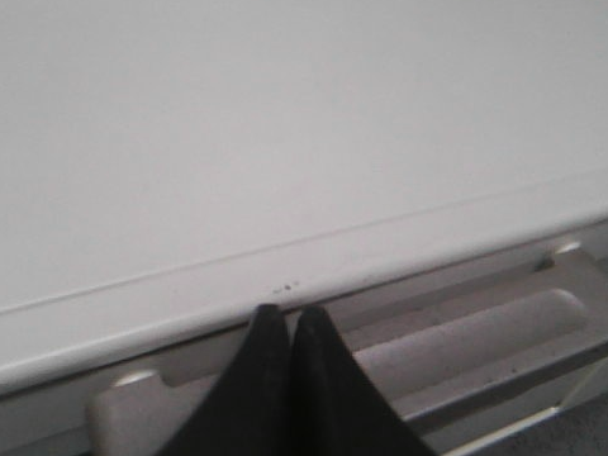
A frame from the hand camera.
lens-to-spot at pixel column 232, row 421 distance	7.8 cm
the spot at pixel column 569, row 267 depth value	16.4 cm
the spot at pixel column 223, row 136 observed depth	17.1 cm
